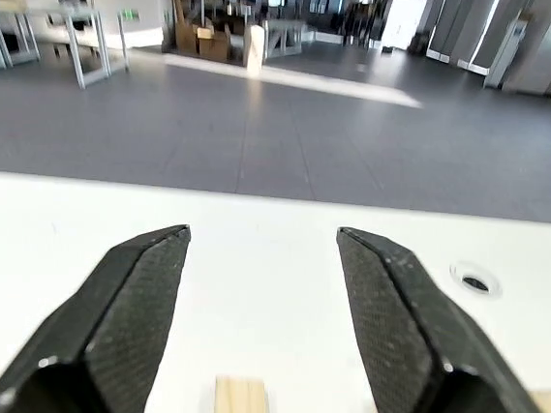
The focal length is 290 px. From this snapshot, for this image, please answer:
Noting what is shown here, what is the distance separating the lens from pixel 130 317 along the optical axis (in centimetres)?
6.0

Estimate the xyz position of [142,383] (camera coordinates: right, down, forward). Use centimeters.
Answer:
(-3.0, 4.0, 6.4)

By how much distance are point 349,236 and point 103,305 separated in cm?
6.6

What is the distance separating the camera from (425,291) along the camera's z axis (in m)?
0.06

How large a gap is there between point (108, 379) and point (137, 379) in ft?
0.04

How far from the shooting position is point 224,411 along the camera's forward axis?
0.797ft

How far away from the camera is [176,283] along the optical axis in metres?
0.09

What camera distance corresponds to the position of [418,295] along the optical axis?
0.06 meters

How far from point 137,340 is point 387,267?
58 mm

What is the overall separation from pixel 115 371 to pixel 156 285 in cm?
2.2

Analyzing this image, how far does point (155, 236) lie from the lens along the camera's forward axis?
8.2 cm

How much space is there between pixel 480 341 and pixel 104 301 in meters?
0.07

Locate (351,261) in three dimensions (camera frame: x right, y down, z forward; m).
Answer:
(0.023, 0.017, 0.090)

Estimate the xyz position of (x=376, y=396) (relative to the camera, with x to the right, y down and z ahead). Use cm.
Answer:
(2.5, 4.7, 7.1)

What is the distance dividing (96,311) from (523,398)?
7.8 centimetres

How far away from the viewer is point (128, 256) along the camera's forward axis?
6.8 cm

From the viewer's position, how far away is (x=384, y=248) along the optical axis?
73 mm

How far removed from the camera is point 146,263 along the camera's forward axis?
69 millimetres
